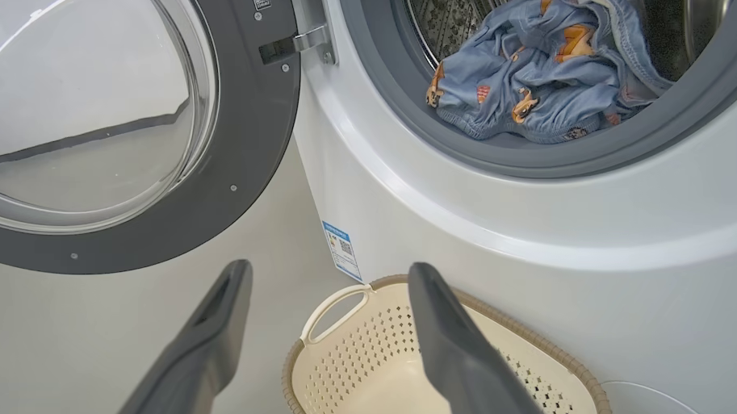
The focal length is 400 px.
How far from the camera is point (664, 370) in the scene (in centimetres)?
32.7

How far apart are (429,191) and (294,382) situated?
0.25m

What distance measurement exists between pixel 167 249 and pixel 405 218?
284 millimetres

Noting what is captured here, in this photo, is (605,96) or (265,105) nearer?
(605,96)

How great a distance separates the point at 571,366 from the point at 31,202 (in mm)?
507

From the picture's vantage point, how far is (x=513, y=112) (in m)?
0.36

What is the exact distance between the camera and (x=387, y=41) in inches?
15.24

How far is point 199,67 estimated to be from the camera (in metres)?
0.35

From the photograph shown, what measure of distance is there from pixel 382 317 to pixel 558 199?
0.862ft

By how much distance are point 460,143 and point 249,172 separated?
0.765 feet

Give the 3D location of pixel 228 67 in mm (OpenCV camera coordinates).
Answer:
(-136, -136, 369)

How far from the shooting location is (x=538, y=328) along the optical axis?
40.1 centimetres

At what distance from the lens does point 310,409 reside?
44.6 centimetres

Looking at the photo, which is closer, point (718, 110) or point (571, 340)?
point (718, 110)

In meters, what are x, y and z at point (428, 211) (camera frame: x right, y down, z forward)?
(0.064, 0.004, 0.435)

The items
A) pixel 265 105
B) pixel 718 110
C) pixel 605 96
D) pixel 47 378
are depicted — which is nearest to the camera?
pixel 718 110

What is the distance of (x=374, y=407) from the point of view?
0.51 metres

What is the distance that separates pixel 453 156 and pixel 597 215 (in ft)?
0.42

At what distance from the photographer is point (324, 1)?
15.17 inches

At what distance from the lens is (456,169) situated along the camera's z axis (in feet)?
1.29

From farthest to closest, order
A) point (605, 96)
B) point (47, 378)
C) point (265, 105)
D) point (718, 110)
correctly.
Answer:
point (47, 378) → point (265, 105) → point (605, 96) → point (718, 110)

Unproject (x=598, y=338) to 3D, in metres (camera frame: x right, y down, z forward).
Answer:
(0.195, 0.112, 0.357)
